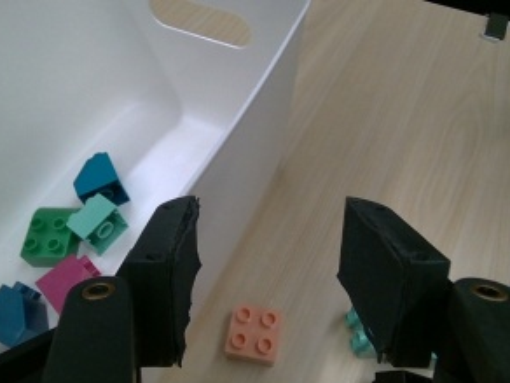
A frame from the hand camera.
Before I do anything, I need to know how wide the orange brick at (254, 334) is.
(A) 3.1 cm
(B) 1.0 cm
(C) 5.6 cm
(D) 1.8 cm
(A) 3.1 cm
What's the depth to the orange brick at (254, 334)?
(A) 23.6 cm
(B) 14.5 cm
(A) 23.6 cm
